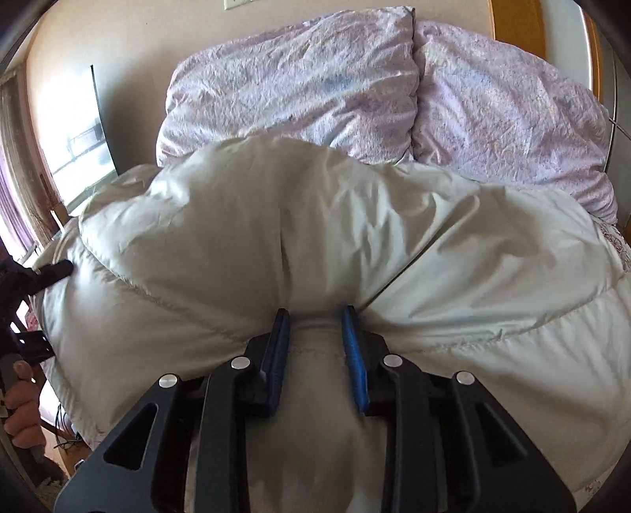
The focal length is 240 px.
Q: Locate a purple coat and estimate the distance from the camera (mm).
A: Not in frame.
